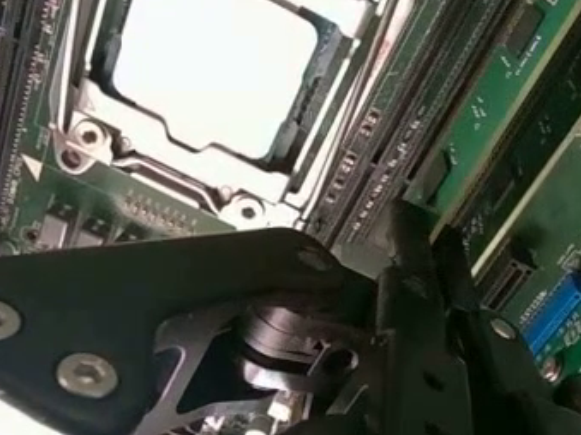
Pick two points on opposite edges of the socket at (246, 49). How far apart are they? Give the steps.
Physical size ≈ 7.9 cm
Edges: (67, 19), (385, 73)
Apparent size = √((385 - 67)² + (73 - 19)²) = 323 px
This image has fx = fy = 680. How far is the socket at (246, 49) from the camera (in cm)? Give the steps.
Depth = focal length · physical size / apparent size = 680 · 7.9 / 323 = 16.6 cm
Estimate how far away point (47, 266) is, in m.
0.085
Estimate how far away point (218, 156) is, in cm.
17.9
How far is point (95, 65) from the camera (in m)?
0.170
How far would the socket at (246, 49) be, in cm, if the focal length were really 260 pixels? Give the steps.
Depth = focal length · physical size / apparent size = 260 · 7.9 / 323 = 6.4 cm
